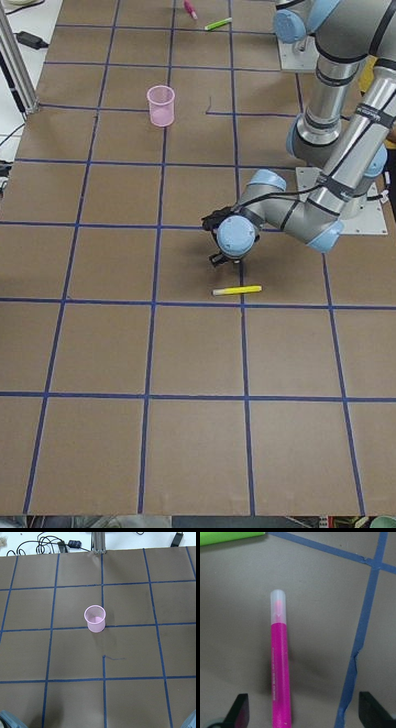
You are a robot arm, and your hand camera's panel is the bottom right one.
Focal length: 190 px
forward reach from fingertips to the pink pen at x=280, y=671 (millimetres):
12
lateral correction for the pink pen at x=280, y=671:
left
